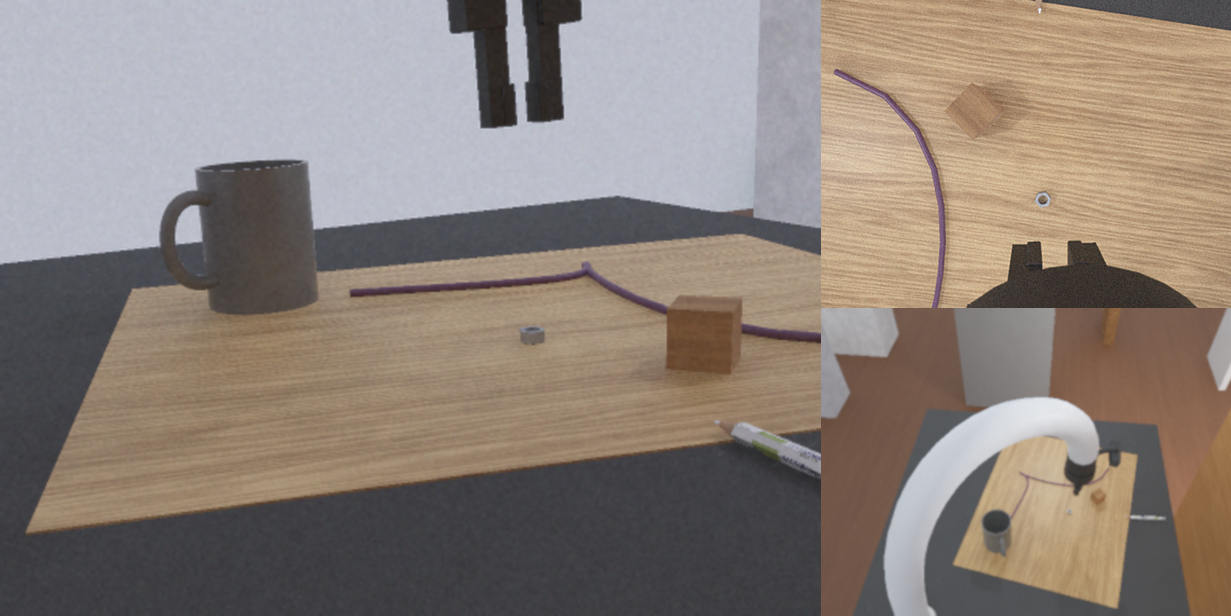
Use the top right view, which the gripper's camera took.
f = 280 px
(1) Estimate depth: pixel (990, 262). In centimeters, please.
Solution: Approximately 27.0 cm
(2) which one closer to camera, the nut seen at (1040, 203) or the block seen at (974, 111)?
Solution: The block
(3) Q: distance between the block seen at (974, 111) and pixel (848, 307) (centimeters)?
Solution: Approximately 24.4 cm
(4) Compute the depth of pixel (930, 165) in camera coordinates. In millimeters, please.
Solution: Approximately 254 mm
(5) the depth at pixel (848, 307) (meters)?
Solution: Approximately 0.287 m
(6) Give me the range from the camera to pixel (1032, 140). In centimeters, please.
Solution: Approximately 25.1 cm
